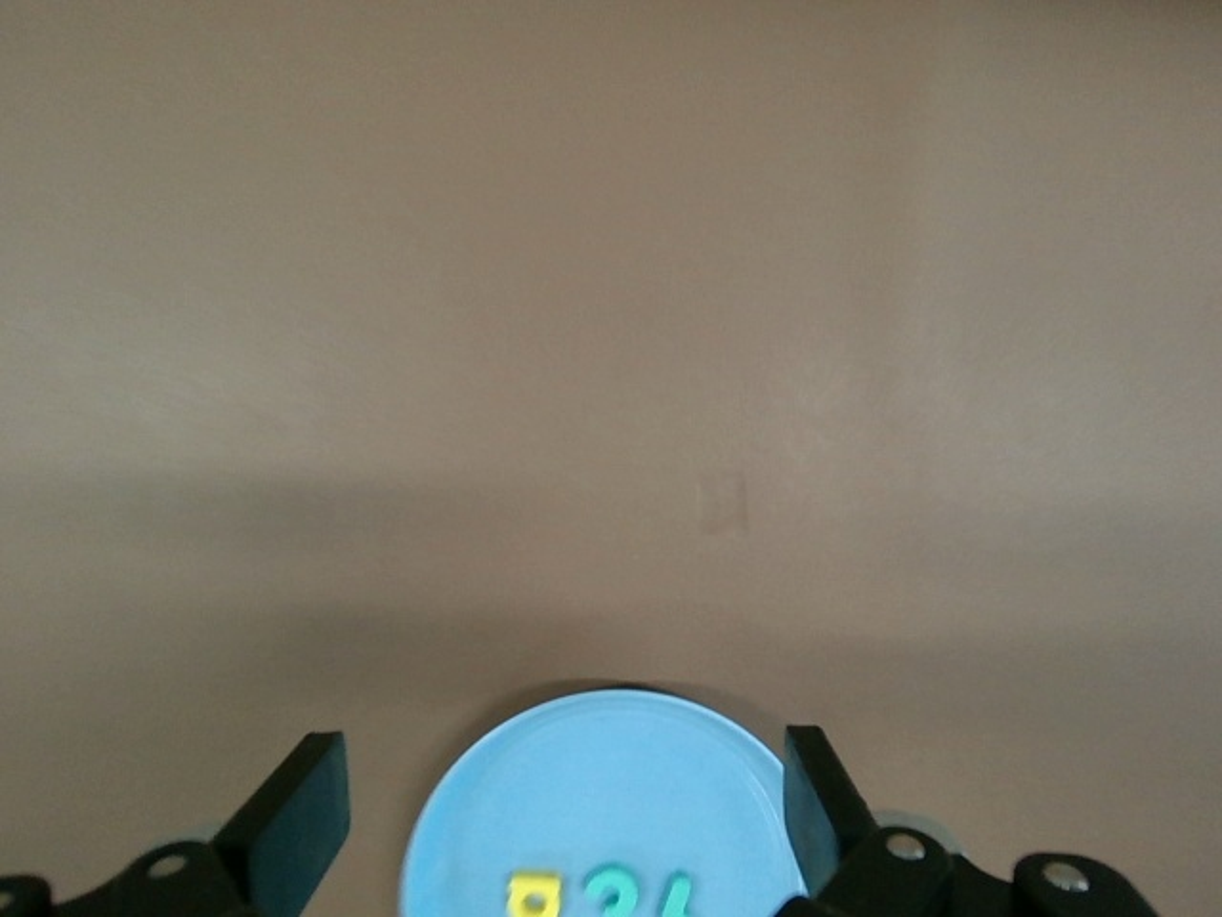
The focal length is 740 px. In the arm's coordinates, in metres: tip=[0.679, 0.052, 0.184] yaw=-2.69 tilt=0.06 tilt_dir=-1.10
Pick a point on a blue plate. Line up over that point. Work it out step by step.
Blue plate: pixel (608, 803)
Spot straight below the gripper: (597, 582)
Gap right in the image ≈ 0.003 m
Gap up in the image ≈ -0.108 m
Image right, in the arm's axes = (cos(yaw), sin(yaw)) = (cos(-2.69), sin(-2.69)) = (-0.900, -0.436)
Image up, in the arm's axes = (-sin(yaw), cos(yaw)) = (0.436, -0.900)
Move = gap right * image right + gap up * image up = 0.003 * (-0.900, -0.436) + (-0.108) * (0.436, -0.900) = (-0.050, 0.096) m
Goal = tip + move = (0.679, 0.052) + (-0.050, 0.096) = (0.629, 0.148) m
Length of the move = sqrt((-0.050)^2 + 0.096^2) = 0.108 m
Already lined up (within 0.02 m)? 0.108 >= 0.02, so no
